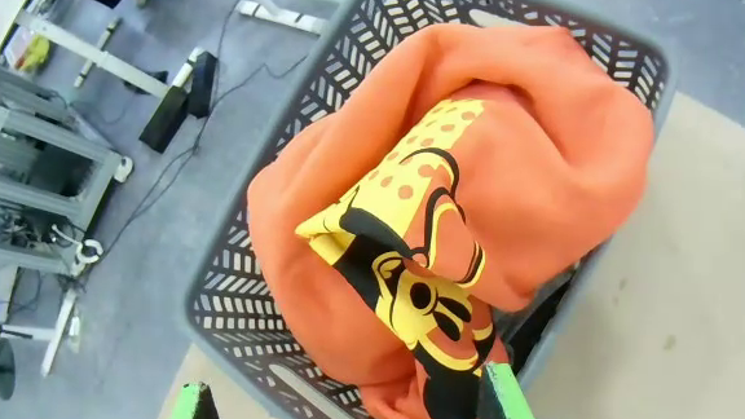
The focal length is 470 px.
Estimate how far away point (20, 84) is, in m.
1.820
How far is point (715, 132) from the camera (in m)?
0.297
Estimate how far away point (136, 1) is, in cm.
209.9
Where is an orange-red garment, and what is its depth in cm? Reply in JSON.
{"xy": [550, 150], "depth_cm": 19.1}
